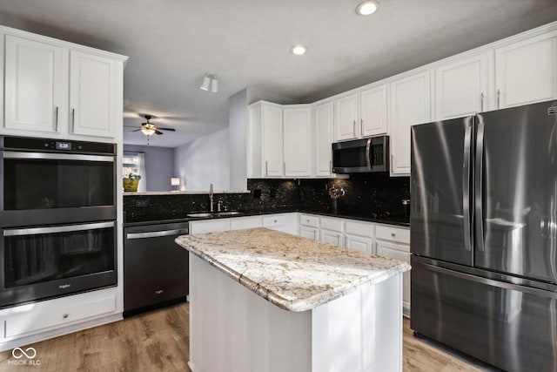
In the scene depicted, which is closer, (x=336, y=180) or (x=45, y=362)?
(x=45, y=362)

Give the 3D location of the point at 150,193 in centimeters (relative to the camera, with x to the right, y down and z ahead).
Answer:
(-150, 9, 318)

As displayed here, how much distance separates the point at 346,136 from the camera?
3.38 metres

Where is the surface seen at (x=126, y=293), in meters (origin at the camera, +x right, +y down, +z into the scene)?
(-1.42, 1.00, 2.53)

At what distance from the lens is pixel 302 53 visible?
2812 millimetres

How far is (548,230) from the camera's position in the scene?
1.58 metres

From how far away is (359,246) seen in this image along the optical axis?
296 centimetres

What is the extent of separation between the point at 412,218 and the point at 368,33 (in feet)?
5.47

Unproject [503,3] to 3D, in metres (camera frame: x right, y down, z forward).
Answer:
(1.68, -1.37, 2.02)

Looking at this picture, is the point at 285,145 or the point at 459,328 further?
the point at 285,145

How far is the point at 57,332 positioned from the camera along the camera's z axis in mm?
2260

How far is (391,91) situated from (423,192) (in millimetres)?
1277

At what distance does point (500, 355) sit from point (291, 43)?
116 inches

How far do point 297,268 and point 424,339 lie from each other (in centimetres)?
181

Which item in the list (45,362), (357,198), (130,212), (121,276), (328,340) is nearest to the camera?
(328,340)

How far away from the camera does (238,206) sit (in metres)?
3.93

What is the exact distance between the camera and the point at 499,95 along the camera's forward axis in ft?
6.91

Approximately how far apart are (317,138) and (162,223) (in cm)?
228

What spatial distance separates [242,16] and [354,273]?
214cm

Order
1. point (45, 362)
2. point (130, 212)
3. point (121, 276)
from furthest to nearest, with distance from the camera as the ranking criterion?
point (130, 212) → point (121, 276) → point (45, 362)

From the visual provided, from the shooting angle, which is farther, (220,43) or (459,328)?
(220,43)

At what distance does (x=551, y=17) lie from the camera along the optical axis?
84.4 inches

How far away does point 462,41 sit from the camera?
8.48 feet
